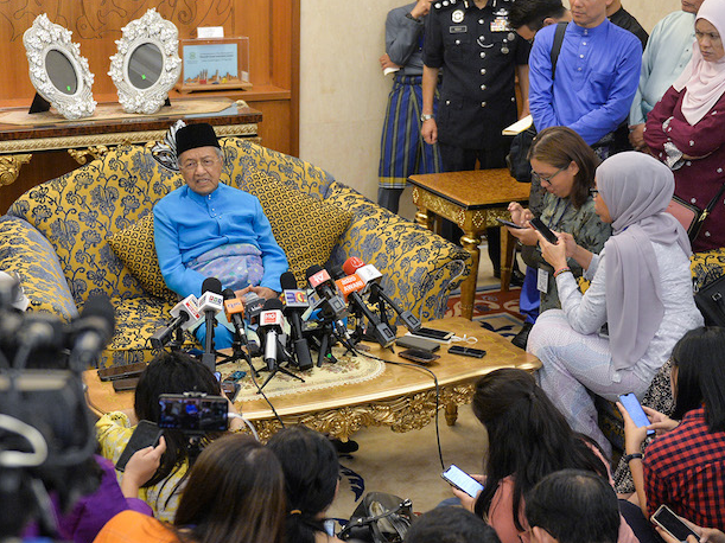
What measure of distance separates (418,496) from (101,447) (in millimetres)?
1272

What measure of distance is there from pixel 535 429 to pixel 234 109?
123 inches

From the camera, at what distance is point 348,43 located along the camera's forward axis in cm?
582

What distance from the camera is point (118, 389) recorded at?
2999mm

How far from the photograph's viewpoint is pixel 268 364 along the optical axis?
10.0 feet

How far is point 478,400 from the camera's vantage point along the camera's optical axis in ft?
7.90

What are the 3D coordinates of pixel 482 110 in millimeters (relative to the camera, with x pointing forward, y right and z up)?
(5306, 629, 846)

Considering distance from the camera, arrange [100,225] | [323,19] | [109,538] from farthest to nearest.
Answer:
[323,19], [100,225], [109,538]

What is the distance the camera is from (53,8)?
5123mm

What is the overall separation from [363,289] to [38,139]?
6.84ft

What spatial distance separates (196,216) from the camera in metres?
3.88

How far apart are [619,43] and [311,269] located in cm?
214

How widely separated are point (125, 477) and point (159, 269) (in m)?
1.99

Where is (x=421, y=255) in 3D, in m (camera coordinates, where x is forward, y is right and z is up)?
(3.92, 0.23, 0.06)

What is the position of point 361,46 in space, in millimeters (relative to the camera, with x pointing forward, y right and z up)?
(5870, -10, 1316)

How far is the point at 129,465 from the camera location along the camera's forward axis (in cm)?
199

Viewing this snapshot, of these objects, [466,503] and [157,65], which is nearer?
[466,503]

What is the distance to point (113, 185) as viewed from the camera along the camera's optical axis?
4.08m

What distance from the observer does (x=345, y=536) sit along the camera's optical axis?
2.30 metres

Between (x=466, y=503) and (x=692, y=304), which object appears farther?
(x=692, y=304)

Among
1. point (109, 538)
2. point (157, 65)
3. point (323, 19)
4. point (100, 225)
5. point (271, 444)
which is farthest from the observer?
point (323, 19)

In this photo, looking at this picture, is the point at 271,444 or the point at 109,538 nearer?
the point at 109,538

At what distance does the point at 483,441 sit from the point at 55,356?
2951 mm
